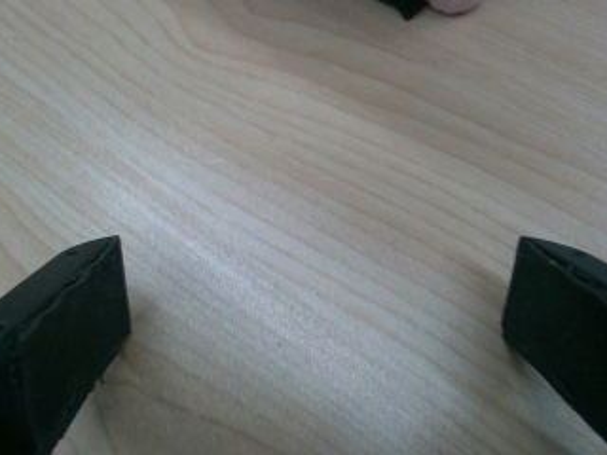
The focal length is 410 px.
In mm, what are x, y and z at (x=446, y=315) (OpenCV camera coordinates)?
(34, 21, 100)

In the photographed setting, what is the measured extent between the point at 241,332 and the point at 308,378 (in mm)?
18

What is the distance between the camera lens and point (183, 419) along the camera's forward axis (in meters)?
0.088

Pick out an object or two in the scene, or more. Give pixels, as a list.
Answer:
- pink beanie (452, 6)

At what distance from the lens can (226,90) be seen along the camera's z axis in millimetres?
129

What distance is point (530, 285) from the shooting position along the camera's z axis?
0.262 feet

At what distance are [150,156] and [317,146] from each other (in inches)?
1.90

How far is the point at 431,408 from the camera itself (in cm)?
9.2

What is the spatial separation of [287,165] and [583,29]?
11.7 centimetres

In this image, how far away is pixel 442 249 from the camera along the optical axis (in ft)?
0.350

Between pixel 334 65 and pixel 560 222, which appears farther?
pixel 334 65

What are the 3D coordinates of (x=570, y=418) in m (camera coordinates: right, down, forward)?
(0.059, 0.042, 0.094)

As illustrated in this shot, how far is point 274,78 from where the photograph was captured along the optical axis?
0.131 m

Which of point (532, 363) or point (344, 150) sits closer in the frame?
point (532, 363)

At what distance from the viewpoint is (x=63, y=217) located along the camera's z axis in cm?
10.7

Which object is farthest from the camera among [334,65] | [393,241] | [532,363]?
[334,65]

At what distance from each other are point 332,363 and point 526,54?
12.1 centimetres

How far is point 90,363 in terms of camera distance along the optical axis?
6.9 centimetres
